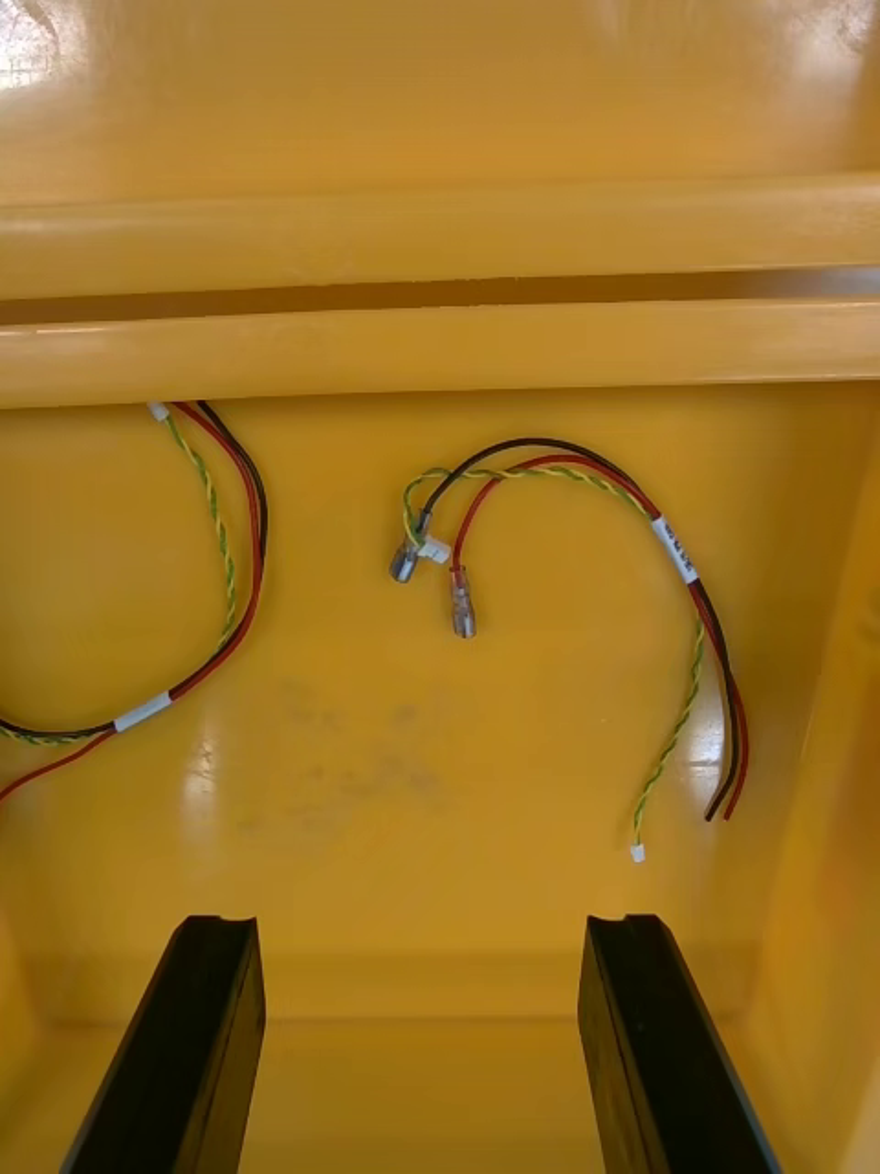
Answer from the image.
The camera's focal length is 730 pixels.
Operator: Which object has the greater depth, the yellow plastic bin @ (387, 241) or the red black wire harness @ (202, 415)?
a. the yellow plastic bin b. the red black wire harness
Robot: b. the red black wire harness
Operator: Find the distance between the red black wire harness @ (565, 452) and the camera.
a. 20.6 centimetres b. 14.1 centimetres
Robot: a. 20.6 centimetres
